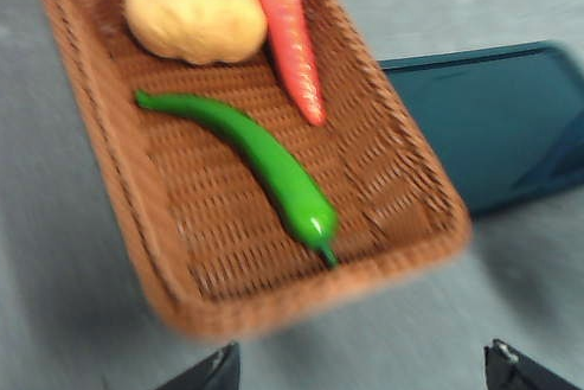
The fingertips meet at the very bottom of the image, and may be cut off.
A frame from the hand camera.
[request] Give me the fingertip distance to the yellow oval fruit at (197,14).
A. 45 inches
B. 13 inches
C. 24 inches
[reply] B. 13 inches
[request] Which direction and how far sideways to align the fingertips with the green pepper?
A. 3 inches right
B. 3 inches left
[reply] B. 3 inches left
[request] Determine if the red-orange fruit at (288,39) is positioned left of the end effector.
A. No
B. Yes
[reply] B. Yes
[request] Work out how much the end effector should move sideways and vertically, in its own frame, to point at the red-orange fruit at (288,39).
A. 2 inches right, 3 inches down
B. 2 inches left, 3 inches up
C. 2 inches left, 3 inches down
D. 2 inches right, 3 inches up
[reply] B. 2 inches left, 3 inches up
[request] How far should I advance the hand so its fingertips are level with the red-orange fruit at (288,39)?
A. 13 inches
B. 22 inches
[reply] A. 13 inches
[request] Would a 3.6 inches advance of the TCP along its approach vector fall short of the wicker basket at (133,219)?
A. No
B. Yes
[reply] B. Yes
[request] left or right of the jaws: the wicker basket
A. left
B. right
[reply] A. left
